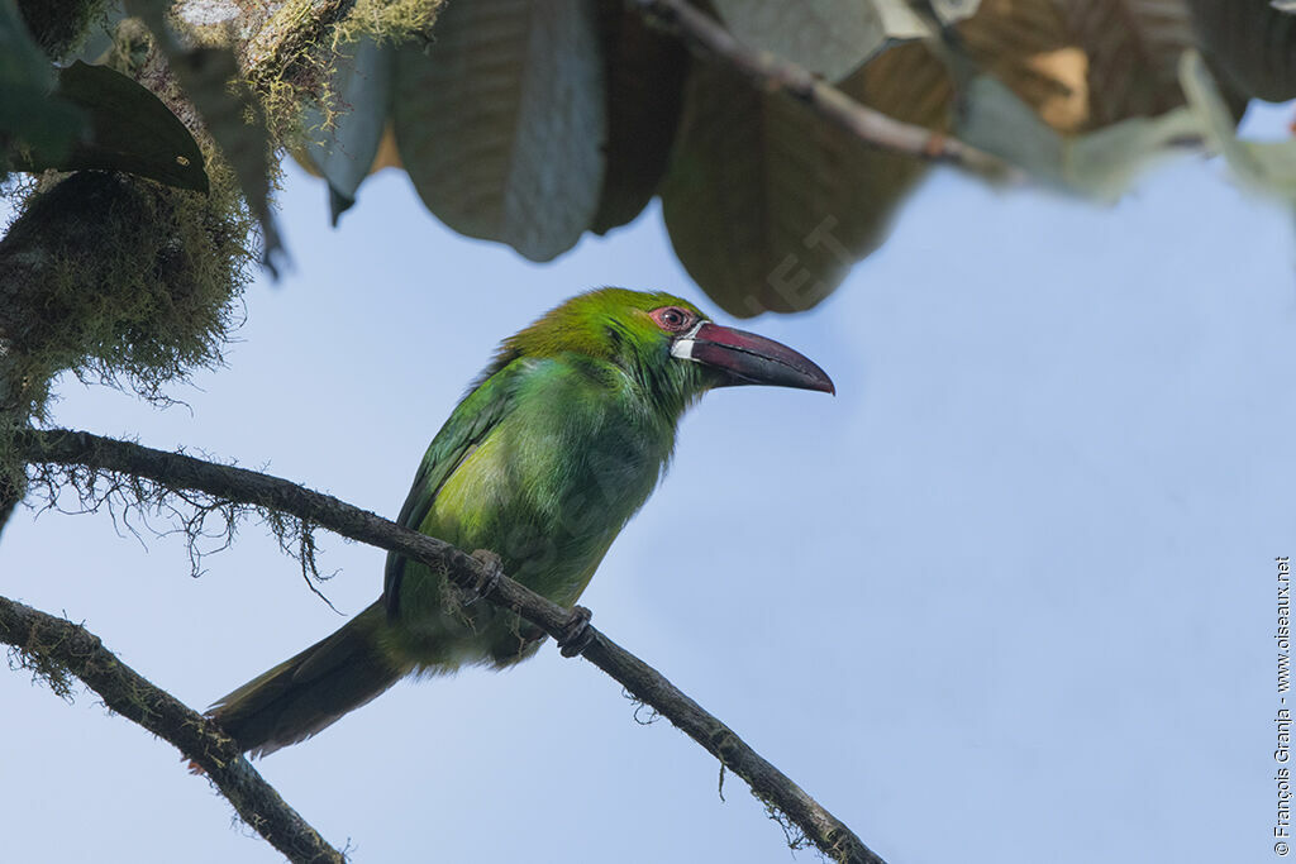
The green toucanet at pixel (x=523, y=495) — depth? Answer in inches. The camera is 28.2 in from the green toucanet at pixel (x=523, y=495).
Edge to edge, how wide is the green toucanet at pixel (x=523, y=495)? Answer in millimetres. I'd estimate 87 mm.
